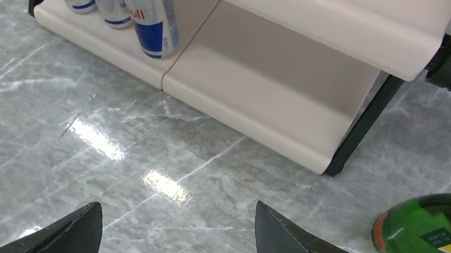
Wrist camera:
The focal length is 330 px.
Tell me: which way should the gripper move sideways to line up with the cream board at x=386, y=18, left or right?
Right.
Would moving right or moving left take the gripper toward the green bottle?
Right.
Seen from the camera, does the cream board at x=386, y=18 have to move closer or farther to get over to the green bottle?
Farther.
